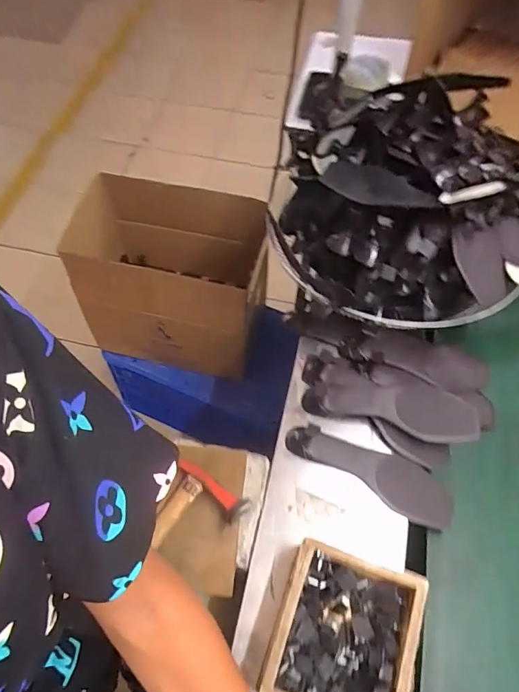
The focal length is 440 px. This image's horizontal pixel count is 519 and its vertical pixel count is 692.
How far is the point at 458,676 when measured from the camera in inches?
24.90

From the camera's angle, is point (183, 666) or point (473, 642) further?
point (473, 642)

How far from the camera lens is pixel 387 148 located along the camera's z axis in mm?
734

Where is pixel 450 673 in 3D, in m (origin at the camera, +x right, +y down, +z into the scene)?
(0.306, 0.524, 0.638)

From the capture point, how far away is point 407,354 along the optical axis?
73.4 centimetres

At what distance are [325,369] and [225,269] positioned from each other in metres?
0.722

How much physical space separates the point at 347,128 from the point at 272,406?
68.4cm

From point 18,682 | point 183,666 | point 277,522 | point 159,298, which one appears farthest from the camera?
point 159,298

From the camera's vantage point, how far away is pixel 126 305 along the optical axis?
110.9 centimetres

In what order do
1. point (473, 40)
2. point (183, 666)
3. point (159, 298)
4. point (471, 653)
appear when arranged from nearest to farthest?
point (183, 666)
point (471, 653)
point (159, 298)
point (473, 40)

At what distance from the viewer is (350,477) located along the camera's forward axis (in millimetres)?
613

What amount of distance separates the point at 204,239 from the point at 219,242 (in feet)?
0.142

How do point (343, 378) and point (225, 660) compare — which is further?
point (343, 378)

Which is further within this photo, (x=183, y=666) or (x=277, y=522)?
(x=277, y=522)

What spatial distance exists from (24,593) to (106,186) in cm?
118.9

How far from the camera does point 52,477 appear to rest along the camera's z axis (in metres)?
0.228

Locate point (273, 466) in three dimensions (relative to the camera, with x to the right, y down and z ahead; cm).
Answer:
(1.9, 17.6, 61.0)

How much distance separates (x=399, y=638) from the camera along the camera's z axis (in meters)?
0.458

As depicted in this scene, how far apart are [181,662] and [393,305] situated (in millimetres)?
619

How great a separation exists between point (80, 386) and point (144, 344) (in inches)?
38.64

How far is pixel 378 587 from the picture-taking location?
497 millimetres

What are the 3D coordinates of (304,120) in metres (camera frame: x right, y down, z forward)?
(0.087, -0.447, 1.032)

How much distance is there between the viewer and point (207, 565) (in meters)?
0.503
